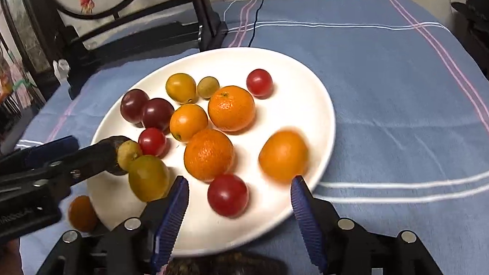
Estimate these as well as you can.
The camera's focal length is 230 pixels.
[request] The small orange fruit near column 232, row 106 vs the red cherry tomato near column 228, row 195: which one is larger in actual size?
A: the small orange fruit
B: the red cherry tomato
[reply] A
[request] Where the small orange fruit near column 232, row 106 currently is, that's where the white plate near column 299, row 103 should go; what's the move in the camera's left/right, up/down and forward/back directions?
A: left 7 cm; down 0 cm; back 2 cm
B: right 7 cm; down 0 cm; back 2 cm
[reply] A
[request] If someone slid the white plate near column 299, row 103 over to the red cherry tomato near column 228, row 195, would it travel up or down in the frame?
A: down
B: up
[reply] A
